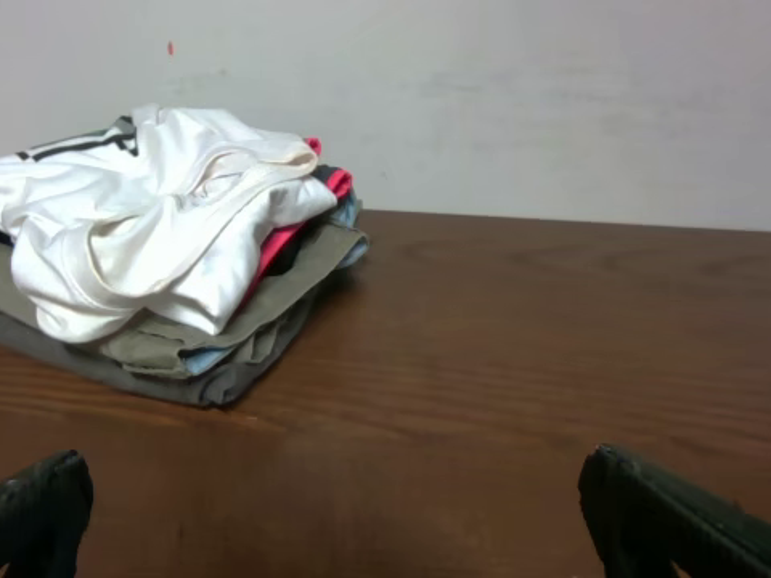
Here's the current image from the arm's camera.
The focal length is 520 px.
Euclidean distance to the olive-grey garment at pixel column 158, row 345 from fingertips: 222 millimeters
